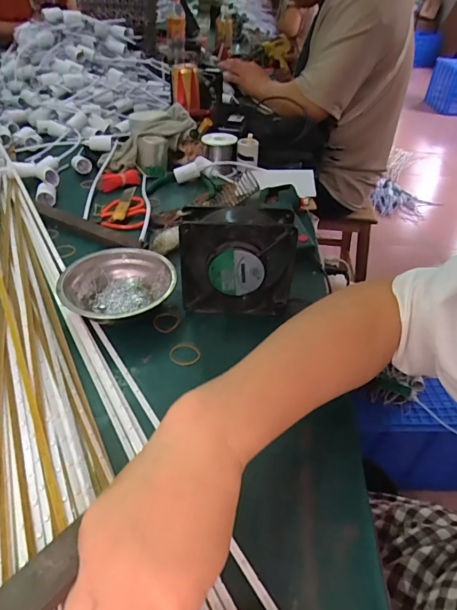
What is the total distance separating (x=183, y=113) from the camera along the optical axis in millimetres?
801

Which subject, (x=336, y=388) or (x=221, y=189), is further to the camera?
(x=221, y=189)

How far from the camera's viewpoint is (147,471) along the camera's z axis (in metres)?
0.22

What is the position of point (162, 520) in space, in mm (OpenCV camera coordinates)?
(-32, 105, 200)

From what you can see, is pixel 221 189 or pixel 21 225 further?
pixel 221 189

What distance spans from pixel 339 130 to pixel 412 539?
38.26 inches

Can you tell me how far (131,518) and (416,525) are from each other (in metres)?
0.34

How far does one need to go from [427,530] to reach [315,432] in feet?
0.59

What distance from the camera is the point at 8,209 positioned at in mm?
656

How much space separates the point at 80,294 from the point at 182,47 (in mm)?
1219

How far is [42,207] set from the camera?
63.0 centimetres

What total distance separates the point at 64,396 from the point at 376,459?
0.83m

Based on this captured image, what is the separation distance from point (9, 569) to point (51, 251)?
0.39 metres

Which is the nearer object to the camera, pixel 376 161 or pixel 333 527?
pixel 333 527

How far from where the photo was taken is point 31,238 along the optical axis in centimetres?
58.4

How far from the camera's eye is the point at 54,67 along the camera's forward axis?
966 mm

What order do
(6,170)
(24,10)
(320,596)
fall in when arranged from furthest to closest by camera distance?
1. (24,10)
2. (6,170)
3. (320,596)

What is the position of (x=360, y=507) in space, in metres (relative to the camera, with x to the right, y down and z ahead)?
(0.101, 0.154, 0.314)

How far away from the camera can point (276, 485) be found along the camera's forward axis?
32.1 cm

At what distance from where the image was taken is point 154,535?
19.6 centimetres

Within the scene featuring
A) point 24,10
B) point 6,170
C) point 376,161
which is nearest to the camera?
point 6,170

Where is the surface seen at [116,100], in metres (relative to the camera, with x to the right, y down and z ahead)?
(-0.263, -0.478, 0.964)

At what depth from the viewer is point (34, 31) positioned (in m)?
1.01
